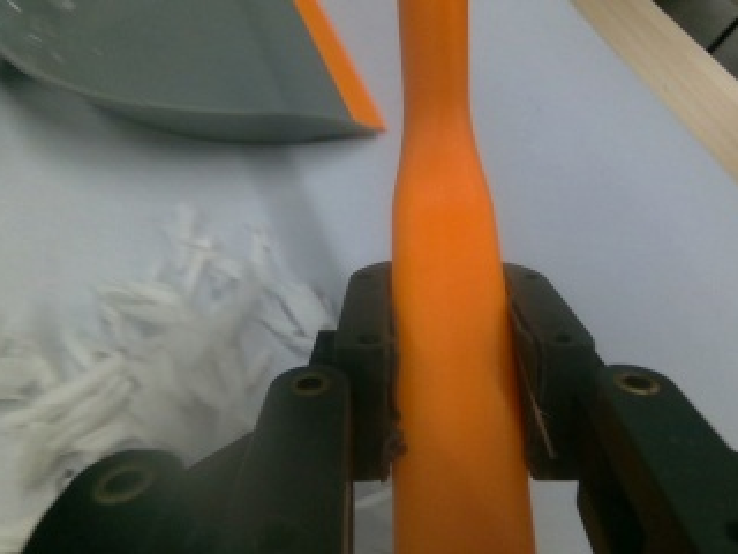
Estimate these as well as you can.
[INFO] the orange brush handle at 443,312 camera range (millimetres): 83
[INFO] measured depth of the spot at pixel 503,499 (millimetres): 73
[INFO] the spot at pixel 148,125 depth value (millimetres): 225
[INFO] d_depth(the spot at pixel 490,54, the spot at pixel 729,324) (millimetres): 78
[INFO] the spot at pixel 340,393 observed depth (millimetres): 69
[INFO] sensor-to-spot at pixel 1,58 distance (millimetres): 240
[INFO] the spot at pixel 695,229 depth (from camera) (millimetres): 220
